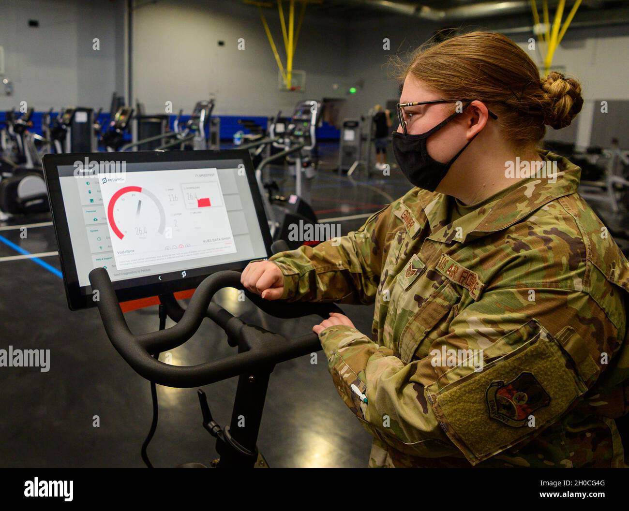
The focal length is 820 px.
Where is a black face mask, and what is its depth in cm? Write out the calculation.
Pixel: (421, 157)
Opposite edges: (410, 135), (436, 186)
Size in pixels = √((436 - 410)² + (186 - 135)²) = 57 px
Real size ≈ 8.4 cm
Depth = focal length × real size / size in pixels = 820 × 8.4 / 57 = 120.8 cm
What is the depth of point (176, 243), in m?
1.279
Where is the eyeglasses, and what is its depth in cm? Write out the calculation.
Pixel: (408, 115)
Opposite edges: (397, 113), (497, 115)
Size in pixels = √((497 - 397)² + (115 - 113)²) = 100 px
Real size ≈ 14.2 cm
Depth = focal length × real size / size in pixels = 820 × 14.2 / 100 = 116.4 cm
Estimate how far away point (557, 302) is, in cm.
99.0
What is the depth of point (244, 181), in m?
1.379
